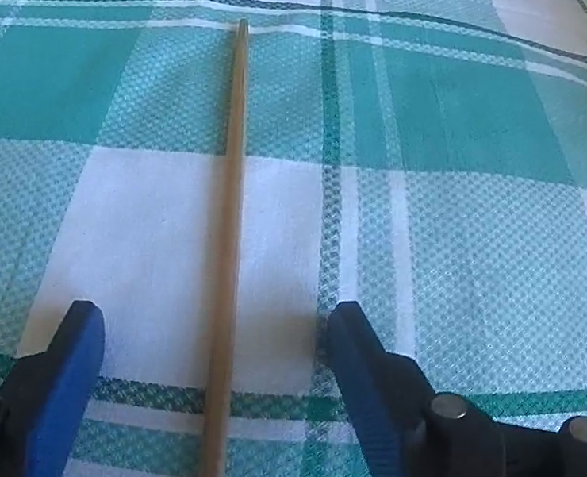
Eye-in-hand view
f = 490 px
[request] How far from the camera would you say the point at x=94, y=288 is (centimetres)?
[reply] Depth: 12.4 cm.
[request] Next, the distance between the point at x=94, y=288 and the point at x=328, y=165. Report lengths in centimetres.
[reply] About 8.2 cm apart.
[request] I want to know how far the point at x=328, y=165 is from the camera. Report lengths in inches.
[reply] Estimated at 6.2 in.
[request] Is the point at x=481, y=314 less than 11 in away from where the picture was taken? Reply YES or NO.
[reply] YES
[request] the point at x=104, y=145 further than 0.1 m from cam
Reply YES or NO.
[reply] YES
